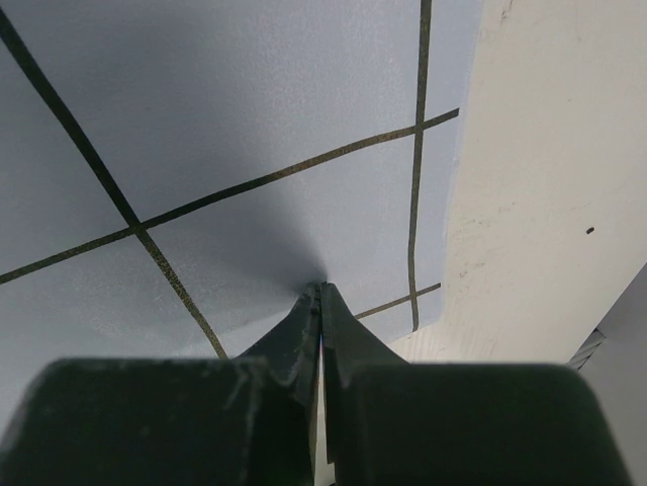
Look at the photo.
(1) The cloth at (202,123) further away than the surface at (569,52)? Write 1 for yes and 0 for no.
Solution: 0
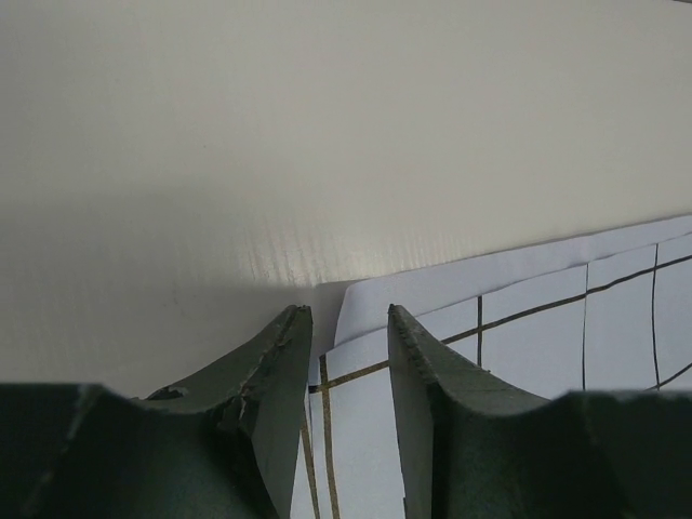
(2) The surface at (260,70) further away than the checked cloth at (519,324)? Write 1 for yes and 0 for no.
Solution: 0
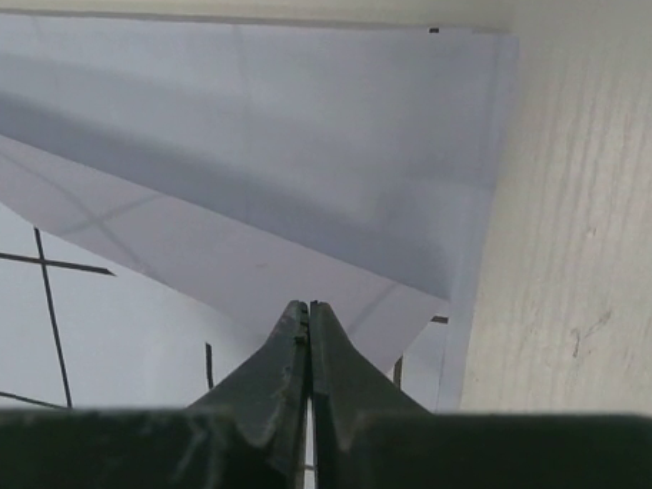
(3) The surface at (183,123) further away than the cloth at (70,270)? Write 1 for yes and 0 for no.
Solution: 0
